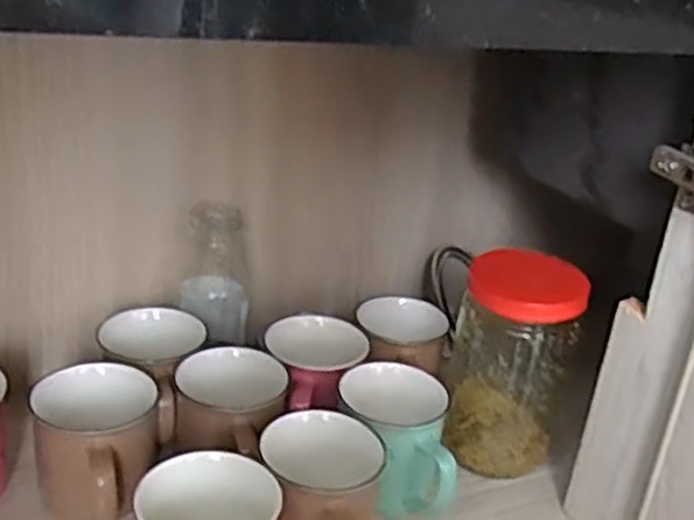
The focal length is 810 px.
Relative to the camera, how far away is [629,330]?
566mm

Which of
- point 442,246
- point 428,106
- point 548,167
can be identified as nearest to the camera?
point 548,167

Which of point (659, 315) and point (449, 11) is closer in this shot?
point (449, 11)

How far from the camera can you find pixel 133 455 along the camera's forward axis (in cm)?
57.5

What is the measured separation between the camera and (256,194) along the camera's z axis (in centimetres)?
73.8

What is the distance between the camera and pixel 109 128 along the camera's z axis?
640 millimetres

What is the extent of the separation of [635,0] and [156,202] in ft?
1.523

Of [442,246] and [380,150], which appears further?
[442,246]

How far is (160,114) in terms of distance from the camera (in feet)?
2.120

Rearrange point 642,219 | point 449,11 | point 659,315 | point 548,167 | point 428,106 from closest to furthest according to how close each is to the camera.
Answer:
1. point 449,11
2. point 659,315
3. point 642,219
4. point 548,167
5. point 428,106

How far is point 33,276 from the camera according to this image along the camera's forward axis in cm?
68.8

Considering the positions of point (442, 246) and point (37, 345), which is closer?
point (37, 345)

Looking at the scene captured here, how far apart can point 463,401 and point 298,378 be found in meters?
0.169

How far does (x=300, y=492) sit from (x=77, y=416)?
0.538ft

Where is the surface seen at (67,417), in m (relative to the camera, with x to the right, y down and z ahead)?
(-0.190, 0.107, 0.561)

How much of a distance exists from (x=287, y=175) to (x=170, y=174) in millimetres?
110

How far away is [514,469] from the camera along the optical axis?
26.33 inches

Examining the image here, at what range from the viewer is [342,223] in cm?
80.6

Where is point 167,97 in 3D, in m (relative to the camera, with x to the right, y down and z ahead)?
(-0.139, -0.126, 0.635)

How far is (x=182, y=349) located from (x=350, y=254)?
22.4 centimetres

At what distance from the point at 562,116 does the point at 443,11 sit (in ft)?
1.154

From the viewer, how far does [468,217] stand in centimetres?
87.7

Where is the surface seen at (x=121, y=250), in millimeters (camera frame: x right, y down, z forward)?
(-195, -9, 716)
